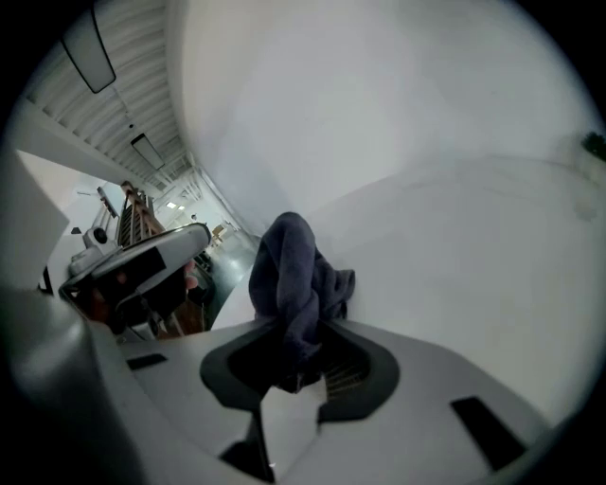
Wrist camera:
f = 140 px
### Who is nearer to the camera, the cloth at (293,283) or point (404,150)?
The cloth at (293,283)

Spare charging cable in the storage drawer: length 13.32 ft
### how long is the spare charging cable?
13.32 ft

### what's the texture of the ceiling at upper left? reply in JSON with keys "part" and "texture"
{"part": "ceiling", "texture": "ribbed"}

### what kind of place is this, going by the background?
Indoor workspace with white walls

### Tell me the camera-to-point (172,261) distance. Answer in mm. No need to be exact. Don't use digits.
Eighty-nine millimetres

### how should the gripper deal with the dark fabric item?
Pinch a fold firmly and lift slowly, since it's soft and will change shape.

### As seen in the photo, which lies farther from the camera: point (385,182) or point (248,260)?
Point (248,260)

